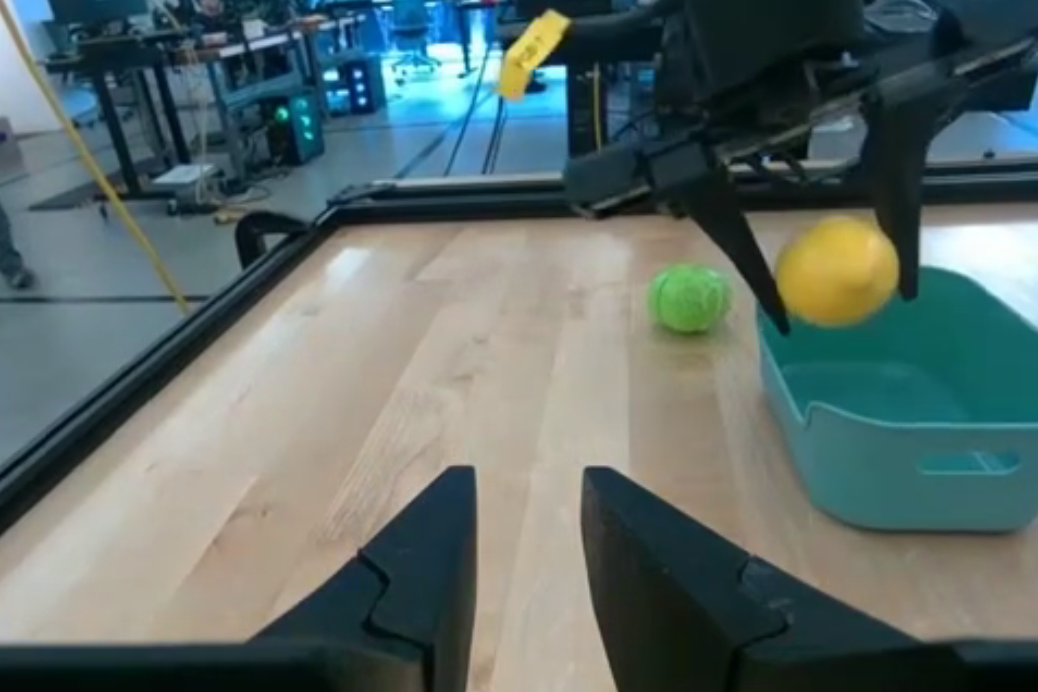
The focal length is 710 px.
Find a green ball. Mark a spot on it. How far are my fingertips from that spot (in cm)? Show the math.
Where the fingertips would meet: pixel (534, 503), depth ≈ 11.0 cm
Green ball: pixel (688, 294), depth ≈ 43.1 cm
Forward = object depth − fingertip depth = 43.1 − 11.0 = 32.1 cm
Right of the fingertips ≈ 12.4 cm
Down from the fingertips ≈ -7.2 cm
Straight-line distance = √(forward² + right² + down²) = √(32.1² + 12.4² + (-7.2)²) = 35.2 cm
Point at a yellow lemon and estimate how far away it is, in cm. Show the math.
Location: (838, 264)
Opposite edges: (809, 228), (865, 318)
Span in the image = √((865 − 809)² + (318 − 228)²) = 106 px
Actual span ≈ 4.1 cm
Depth = focal length × actual span / span in the image = 710 × 4.1 / 106 = 27.5 cm
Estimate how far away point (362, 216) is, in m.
0.73
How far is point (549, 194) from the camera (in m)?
0.69
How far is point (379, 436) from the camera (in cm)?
38.6
